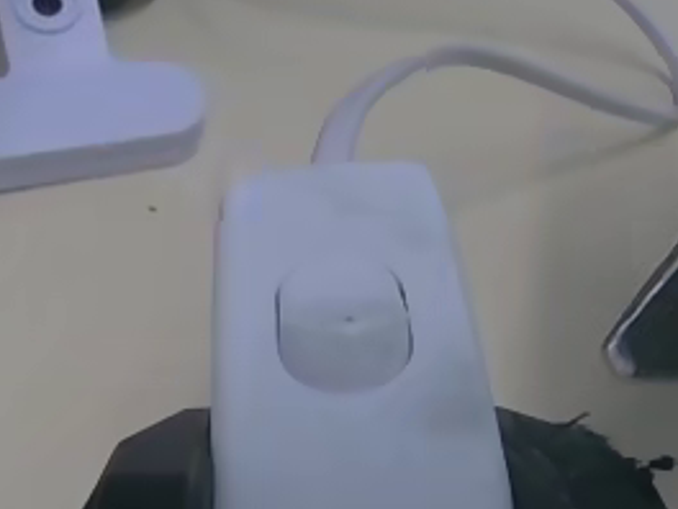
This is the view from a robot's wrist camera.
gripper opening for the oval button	11 mm
